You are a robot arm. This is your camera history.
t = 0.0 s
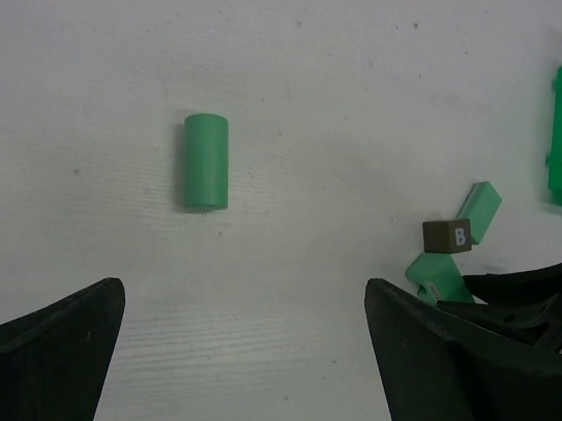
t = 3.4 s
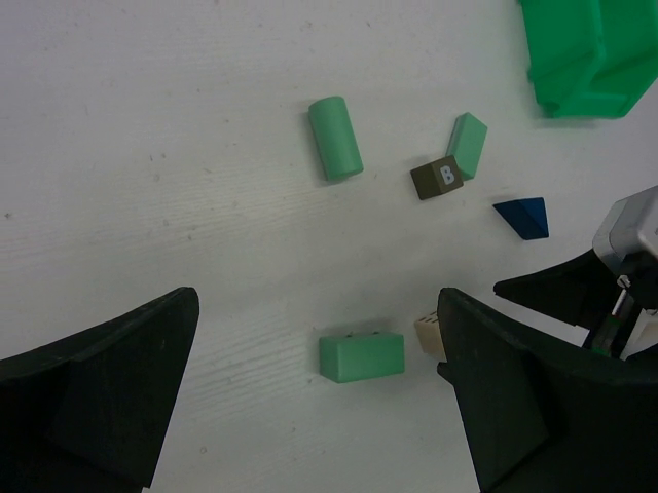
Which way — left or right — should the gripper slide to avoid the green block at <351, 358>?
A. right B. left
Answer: B
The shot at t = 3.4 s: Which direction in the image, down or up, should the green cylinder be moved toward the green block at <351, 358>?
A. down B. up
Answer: A
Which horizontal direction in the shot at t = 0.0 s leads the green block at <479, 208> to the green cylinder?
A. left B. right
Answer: A
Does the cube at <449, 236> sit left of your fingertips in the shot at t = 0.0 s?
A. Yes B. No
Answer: B
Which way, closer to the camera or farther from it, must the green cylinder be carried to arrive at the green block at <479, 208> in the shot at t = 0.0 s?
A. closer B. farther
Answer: B
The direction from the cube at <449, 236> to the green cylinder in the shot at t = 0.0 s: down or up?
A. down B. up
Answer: B
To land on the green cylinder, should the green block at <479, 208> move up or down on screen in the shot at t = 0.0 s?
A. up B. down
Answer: A
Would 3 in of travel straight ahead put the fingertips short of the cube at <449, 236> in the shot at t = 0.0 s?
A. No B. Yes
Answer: B
